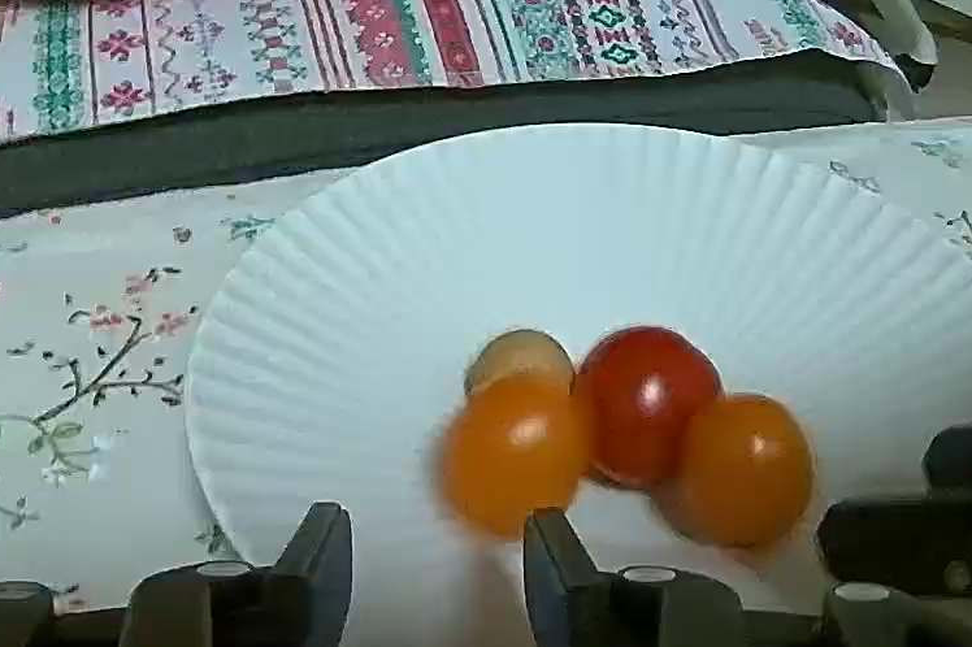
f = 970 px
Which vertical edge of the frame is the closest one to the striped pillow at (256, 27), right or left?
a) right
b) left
b
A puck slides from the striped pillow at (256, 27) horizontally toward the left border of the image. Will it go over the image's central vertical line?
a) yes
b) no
b
